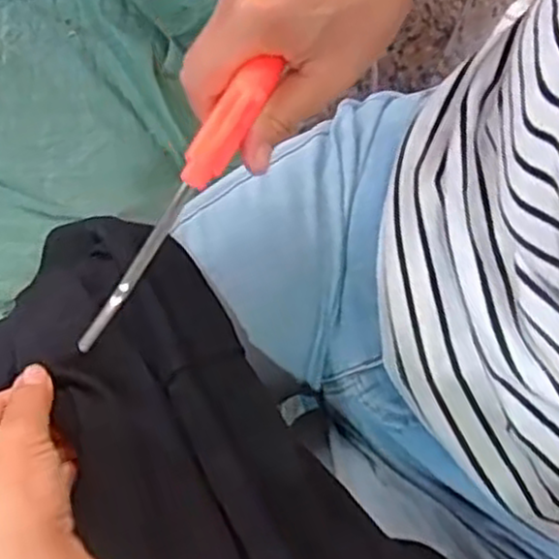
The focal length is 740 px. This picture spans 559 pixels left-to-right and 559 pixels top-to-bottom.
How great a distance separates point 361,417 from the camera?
1.544 feet

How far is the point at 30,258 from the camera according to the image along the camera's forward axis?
0.831 m

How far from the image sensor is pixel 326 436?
505 mm

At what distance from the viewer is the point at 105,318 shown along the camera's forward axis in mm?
335

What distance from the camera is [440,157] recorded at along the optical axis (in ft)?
1.370

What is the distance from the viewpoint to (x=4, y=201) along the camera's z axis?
833 millimetres

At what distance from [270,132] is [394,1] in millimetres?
81

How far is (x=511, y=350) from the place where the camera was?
1.200 ft

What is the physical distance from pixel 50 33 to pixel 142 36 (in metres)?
0.129

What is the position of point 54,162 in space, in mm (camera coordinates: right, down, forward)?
(-269, -140, 849)

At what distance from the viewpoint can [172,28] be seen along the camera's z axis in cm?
85.8

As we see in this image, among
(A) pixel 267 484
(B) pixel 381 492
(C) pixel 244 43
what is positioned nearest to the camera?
(C) pixel 244 43

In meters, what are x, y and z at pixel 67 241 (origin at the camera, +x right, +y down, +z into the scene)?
(-0.147, -0.026, 0.497)

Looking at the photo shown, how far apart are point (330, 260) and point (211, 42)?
0.590 feet

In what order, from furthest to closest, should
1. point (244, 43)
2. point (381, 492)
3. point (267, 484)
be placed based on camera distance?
point (381, 492)
point (267, 484)
point (244, 43)

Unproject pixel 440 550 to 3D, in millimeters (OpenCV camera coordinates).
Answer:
(89, 152, 456)

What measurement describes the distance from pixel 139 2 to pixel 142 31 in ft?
0.122

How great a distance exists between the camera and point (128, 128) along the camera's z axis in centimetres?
87.7

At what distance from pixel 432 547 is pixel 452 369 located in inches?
4.68

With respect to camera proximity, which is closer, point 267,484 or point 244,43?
point 244,43

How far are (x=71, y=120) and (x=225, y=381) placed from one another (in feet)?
1.828

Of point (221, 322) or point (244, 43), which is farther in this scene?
point (221, 322)

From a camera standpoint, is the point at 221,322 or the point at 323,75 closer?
the point at 323,75
